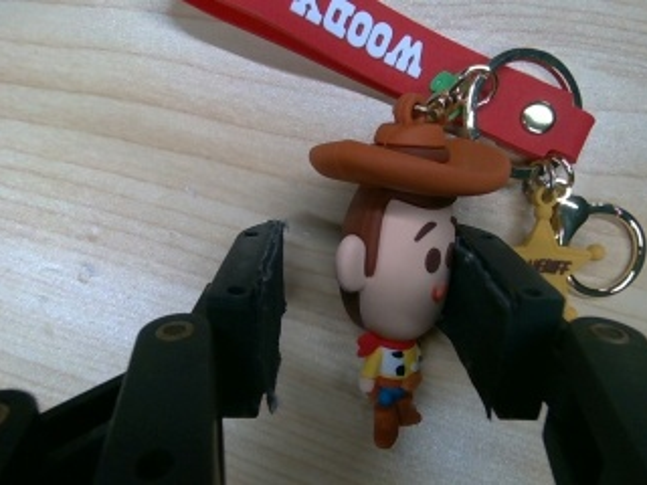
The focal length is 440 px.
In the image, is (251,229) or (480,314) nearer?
(480,314)

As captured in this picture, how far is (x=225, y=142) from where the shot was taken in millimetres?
108

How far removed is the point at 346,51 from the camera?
0.104 meters

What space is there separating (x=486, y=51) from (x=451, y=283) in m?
0.061

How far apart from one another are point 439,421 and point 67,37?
0.436ft

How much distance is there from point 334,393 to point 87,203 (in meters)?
0.078

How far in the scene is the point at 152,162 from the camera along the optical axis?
10.8 cm

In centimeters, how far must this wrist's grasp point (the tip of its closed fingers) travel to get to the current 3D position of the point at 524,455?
6.5

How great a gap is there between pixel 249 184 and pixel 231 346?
0.161 feet

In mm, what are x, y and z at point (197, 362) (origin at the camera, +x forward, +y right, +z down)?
(61, -18, 17)

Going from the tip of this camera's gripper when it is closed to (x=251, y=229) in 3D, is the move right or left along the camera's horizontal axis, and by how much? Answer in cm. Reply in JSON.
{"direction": "left", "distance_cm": 2.7}

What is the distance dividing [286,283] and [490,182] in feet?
0.185

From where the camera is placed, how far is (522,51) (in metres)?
0.106

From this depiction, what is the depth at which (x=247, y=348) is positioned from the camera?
71 mm

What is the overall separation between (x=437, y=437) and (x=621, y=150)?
0.284 feet

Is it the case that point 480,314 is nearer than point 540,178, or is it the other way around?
point 480,314

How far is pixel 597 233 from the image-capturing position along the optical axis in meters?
0.111

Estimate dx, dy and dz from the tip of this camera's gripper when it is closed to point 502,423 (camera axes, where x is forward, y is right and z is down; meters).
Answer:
(0.000, 0.036, 0.040)

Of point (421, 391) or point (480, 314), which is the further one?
point (421, 391)

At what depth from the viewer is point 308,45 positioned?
0.104 metres

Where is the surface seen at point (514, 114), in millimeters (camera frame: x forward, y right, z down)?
(107, 47, -31)

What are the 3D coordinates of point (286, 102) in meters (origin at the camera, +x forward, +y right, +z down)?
(0.108, -0.009, -0.034)

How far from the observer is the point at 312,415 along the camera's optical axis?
0.112 meters

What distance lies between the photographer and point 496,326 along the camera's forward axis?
0.235 feet

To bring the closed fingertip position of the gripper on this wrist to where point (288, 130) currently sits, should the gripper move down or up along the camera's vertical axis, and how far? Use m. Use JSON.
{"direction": "up", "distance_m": 0.034}
